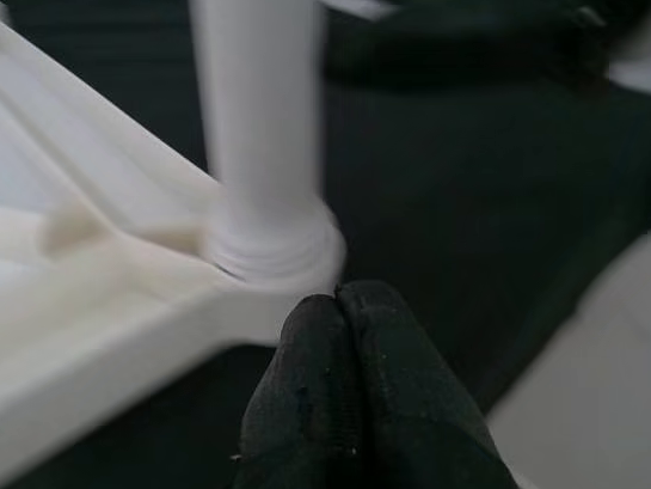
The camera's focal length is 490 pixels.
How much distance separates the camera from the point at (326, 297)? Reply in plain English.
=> Somewhere near 9.2 centimeters.
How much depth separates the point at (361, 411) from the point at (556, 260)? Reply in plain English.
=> By about 18.8 centimeters.
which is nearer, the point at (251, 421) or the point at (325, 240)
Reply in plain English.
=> The point at (251, 421) is closest.
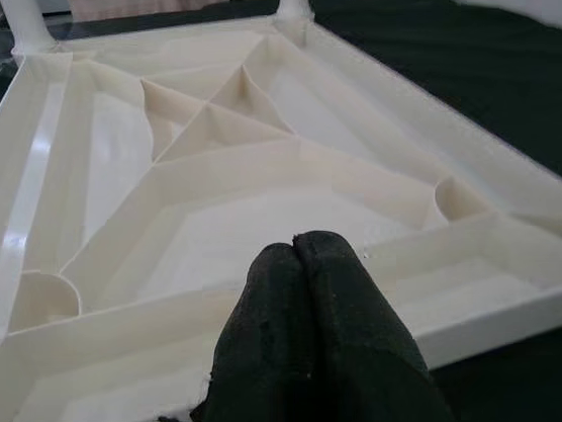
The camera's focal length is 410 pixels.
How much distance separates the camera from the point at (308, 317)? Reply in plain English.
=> Somewhere near 7.0 centimeters.
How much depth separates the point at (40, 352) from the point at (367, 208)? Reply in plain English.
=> By about 10.2 centimeters.
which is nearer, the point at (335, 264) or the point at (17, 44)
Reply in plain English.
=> The point at (335, 264) is closest.
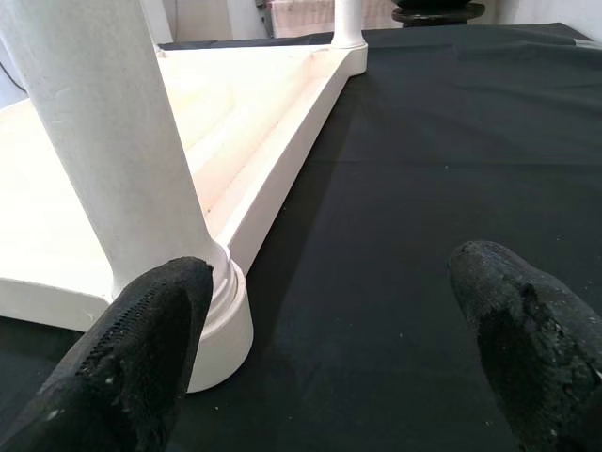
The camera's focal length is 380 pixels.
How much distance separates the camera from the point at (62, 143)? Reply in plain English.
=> Somewhere near 10.7 centimeters.
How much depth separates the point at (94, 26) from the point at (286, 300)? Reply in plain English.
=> By about 10.4 centimeters.
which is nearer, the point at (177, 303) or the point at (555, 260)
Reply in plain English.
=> The point at (177, 303) is closest.
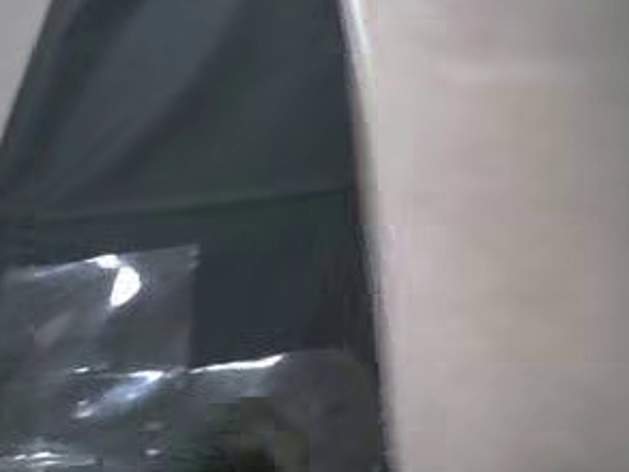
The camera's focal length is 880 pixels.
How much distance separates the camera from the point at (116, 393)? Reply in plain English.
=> Somewhere near 24.4 centimeters.
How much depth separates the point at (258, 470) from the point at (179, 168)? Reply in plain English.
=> By about 23.1 centimeters.
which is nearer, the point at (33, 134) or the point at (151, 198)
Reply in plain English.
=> The point at (151, 198) is closest.
